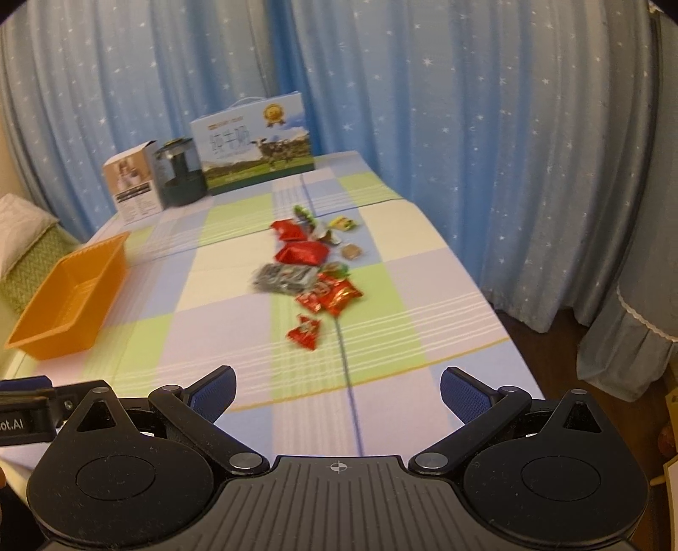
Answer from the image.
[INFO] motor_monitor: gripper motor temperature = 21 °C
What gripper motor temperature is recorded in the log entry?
21 °C

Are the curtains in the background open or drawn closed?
Drawn closed

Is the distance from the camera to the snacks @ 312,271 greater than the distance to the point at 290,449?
yep

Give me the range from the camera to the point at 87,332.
13.7 inches

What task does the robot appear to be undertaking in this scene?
The robot appears to be preparing to pick up small wrapped items, possibly to place them in a container.

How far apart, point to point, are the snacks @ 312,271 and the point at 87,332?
13.4 inches

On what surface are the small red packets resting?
A table with a checked, pastel-coloured covering

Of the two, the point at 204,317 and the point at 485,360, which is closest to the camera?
the point at 485,360

